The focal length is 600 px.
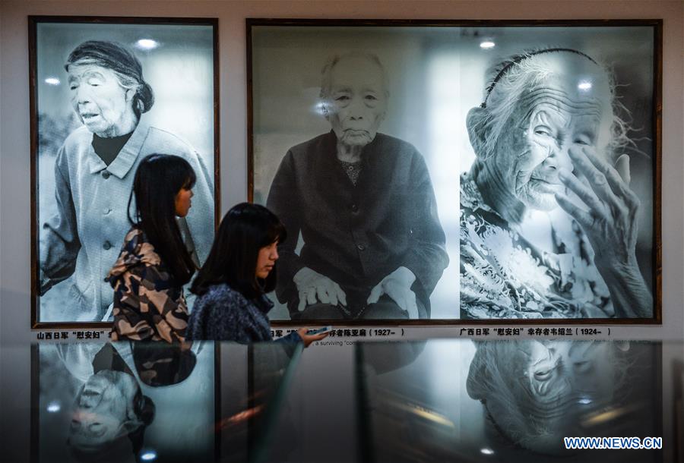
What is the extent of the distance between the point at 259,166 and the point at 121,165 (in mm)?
754

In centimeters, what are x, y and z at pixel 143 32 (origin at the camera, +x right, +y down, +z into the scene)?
(-108, -108, 327)

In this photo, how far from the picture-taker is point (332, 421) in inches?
28.1

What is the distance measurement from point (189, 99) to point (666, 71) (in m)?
2.65

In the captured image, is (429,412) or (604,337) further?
(604,337)

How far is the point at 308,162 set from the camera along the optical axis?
331 cm

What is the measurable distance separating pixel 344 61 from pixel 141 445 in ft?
9.56

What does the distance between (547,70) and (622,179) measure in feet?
2.41

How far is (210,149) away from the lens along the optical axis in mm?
3285

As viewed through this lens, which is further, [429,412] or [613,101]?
[613,101]

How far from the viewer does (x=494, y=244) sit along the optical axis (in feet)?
11.0

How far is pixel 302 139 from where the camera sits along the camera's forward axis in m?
3.31

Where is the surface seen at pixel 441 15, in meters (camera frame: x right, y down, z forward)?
(0.55, -1.20, 3.34)

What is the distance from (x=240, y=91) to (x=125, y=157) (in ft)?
2.38

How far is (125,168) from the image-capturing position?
3285mm

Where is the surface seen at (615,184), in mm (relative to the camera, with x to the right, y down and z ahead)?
(1521, -260, 3350)

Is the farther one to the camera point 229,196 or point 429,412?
point 229,196

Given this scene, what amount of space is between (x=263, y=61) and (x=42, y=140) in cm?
126

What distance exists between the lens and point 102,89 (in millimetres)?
3258

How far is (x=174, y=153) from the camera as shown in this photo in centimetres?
329

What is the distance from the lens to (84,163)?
10.7 ft
